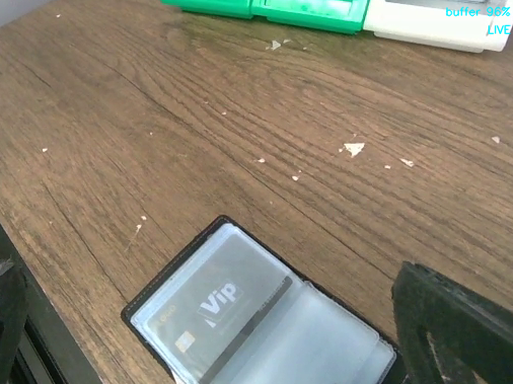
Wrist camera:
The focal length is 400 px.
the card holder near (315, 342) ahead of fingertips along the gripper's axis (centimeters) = 8.9
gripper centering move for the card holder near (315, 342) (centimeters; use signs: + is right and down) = [6.4, 13.2]
